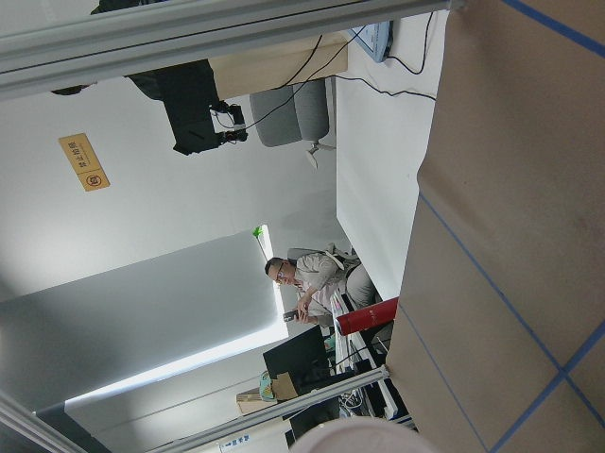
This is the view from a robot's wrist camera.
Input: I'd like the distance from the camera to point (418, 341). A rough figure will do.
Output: 4 feet
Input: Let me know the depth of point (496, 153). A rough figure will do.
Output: 2 feet
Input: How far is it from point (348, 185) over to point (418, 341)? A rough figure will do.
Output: 2 feet
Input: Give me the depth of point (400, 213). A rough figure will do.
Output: 4 feet
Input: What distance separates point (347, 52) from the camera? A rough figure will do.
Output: 4 feet
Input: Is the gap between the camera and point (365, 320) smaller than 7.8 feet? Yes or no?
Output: yes
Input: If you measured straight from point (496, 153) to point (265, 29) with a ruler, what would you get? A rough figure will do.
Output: 1 foot
